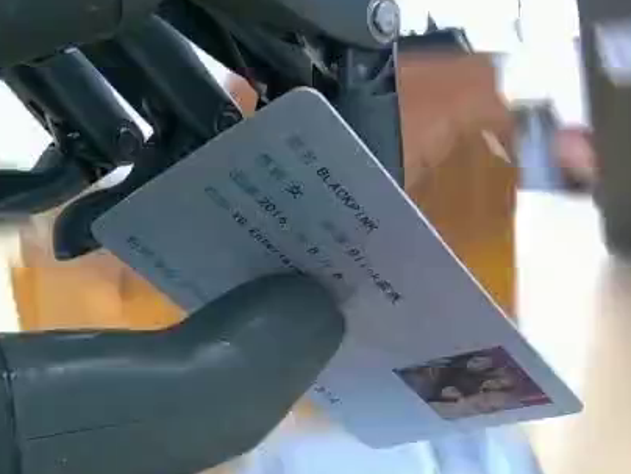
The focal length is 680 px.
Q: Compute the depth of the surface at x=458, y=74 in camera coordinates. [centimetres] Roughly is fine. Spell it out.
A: thirty-one centimetres
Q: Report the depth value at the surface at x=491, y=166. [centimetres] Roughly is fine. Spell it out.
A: thirty-one centimetres
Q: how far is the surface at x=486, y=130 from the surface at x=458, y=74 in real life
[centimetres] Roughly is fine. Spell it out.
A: three centimetres
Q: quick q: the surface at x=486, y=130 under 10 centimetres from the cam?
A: no
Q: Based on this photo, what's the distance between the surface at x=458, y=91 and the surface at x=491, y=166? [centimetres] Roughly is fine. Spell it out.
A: four centimetres
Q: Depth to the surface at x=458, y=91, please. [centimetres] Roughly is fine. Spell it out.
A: thirty-one centimetres
